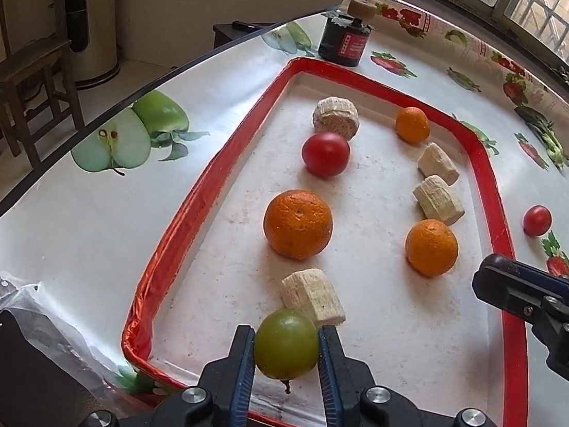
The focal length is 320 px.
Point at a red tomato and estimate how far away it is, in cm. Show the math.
Position in the image: (325, 152)
Endpoints: (301, 154), (349, 154)
Size in pixels = 349 - 301 = 48 px
Actual size ≈ 3.2 cm
Depth = focal length · actual size / size in pixels = 320 · 3.2 / 48 = 21.3 cm
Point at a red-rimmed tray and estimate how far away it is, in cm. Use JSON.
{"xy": [176, 250], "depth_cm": 14.1}
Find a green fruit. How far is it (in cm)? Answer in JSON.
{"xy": [162, 115], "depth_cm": 20.8}
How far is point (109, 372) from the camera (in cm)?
11.1
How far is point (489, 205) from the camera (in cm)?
22.8
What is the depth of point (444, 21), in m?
0.427
